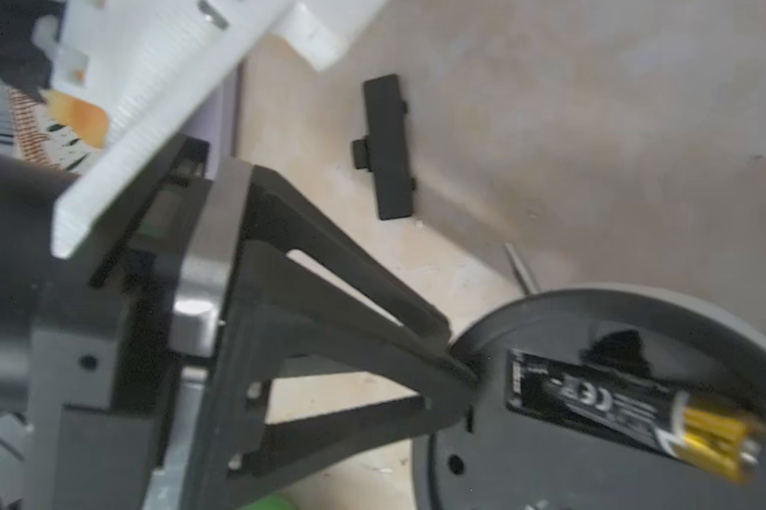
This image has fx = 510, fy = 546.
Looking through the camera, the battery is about 0.12 meters away.
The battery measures 0.02 meters across.
